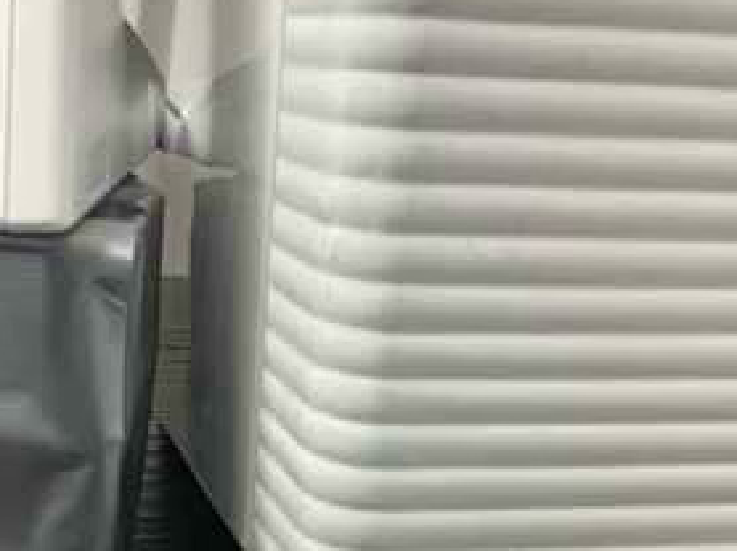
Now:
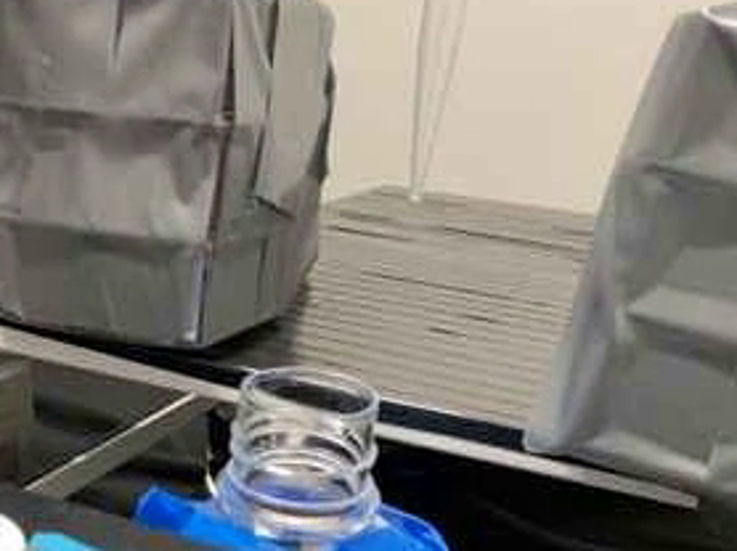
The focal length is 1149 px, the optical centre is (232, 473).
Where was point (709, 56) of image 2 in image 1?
out of view
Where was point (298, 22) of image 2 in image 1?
out of view
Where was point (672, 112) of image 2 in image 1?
out of view
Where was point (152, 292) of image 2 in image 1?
out of view
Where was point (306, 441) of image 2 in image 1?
out of view
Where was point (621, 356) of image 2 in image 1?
out of view
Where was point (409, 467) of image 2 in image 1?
out of view
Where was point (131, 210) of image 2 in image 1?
out of view
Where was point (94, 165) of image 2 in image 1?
out of view
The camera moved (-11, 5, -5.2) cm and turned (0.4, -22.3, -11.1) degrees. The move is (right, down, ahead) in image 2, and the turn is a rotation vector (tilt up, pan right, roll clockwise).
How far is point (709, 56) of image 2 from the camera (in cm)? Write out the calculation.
Match in image 1: out of view, so can't triangulate
Estimated depth ≈ 26.6 cm
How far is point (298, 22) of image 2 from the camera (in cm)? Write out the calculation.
Match in image 1: out of view, so can't triangulate
Estimated depth ≈ 38.6 cm
